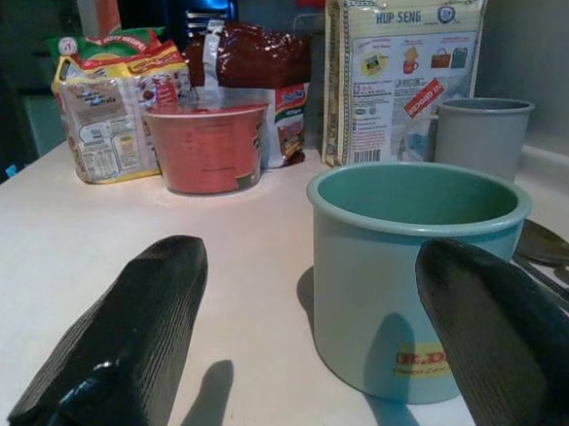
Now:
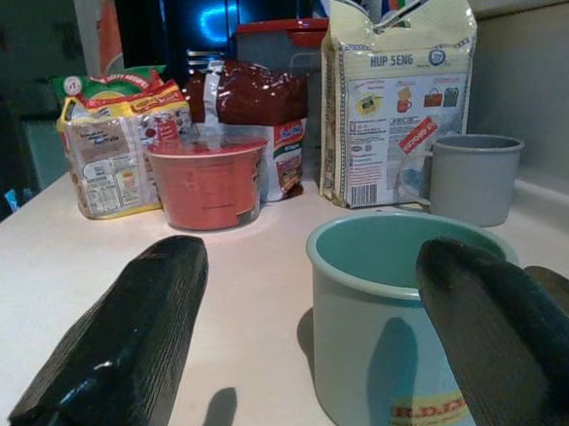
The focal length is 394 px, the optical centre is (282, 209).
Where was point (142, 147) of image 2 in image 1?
[140, 110]
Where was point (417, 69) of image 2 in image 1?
[425, 27]
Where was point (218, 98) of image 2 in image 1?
[218, 60]
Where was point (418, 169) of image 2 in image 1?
[423, 134]
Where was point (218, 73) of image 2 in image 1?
[218, 33]
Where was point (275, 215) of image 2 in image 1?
[275, 181]
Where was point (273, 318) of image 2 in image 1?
[272, 275]
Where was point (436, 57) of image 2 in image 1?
[446, 14]
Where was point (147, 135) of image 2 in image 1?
[145, 97]
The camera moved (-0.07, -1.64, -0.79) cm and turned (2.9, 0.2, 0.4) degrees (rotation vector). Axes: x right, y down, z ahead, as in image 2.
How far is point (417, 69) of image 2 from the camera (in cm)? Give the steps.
Match in image 1: (425, 27)
Lens distortion: small
With the camera's turn undone = (425, 27) rotated by (-2.9, -0.2, -0.4) degrees = (419, 50)
Shift in y = 50 - 69 = -19 px
Pixels from centre = 50 - 209 = -159 px
Depth = (focal length * move down - pixels from centre * move ahead) / shift = (394 * (-1.64) - (-159) * (-0.79)) / (-19) = (-646.16 - 125.61) / (-19) = -771.77 / (-19) = 40.6 cm
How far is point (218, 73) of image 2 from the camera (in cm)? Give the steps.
Match in image 1: (218, 33)
Lens distortion: small
With the camera's turn undone = (218, 33) rotated by (-2.9, -0.2, -0.4) degrees = (217, 57)
Shift in y = 57 - 73 = -16 px
Pixels from centre = 57 - 209 = -152 px
Depth = (focal length * move down - pixels from centre * move ahead) / shift = (394 * (-1.64) - (-152) * (-0.79)) / (-16) = (-646.16 - 120.08) / (-16) = -766.24 / (-16) = 47.9 cm
